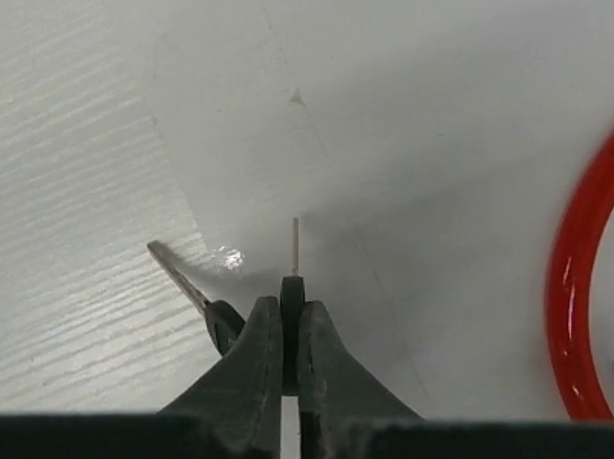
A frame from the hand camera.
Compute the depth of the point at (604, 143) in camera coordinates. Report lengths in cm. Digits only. 20.1
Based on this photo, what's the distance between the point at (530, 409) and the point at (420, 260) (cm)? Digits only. 6.3
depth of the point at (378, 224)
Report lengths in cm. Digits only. 19.9
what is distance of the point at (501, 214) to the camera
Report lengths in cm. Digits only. 20.1
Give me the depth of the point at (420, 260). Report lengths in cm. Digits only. 20.0
